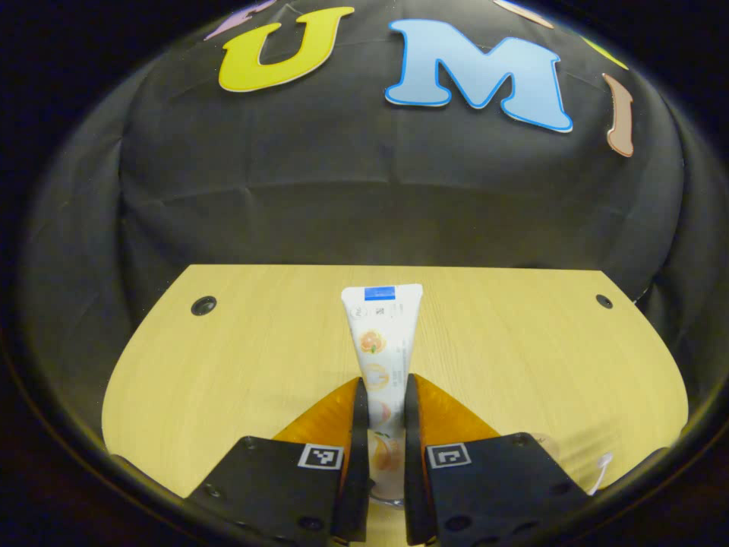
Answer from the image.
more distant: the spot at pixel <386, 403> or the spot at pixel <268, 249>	spot at pixel <268, 249>
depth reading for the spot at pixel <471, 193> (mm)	418
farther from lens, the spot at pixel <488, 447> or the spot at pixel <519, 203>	spot at pixel <519, 203>
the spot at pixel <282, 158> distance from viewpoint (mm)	419
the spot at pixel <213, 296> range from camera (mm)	440
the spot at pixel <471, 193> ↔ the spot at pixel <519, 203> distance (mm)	113
